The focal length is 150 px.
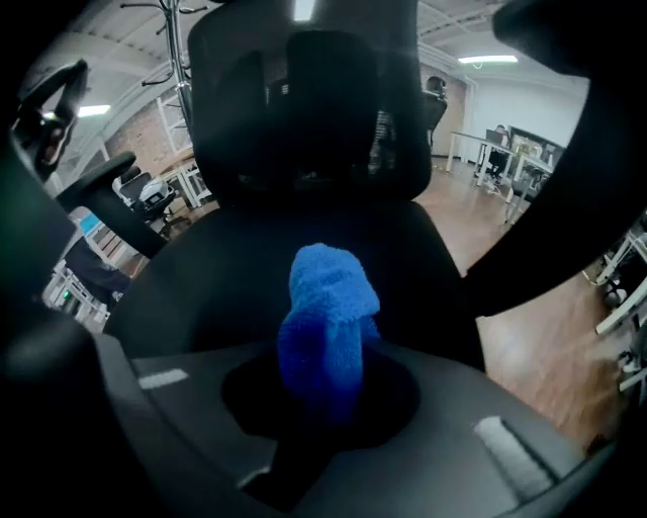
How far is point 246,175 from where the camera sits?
27.3 centimetres

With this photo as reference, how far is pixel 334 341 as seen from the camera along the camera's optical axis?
0.063m

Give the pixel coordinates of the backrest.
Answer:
(302, 100)

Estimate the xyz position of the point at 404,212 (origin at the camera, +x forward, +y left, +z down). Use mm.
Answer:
(229, -130, -73)

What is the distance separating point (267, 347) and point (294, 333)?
20mm

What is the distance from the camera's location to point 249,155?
0.776 feet

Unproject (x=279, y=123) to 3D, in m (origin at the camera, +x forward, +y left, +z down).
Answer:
(0.191, 0.073, -0.212)

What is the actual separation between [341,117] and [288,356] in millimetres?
284

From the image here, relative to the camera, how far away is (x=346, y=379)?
0.062 metres

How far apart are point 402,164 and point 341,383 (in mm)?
289

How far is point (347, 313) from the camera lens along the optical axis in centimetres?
6.6

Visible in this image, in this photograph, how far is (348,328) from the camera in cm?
6.5

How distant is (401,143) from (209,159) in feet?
1.199

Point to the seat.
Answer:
(234,273)

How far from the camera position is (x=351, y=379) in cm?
6.2

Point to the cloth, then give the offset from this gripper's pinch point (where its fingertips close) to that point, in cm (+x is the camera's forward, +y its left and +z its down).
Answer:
(330, 305), offset (-4.0, -0.9, -3.2)

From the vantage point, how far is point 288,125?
195 mm
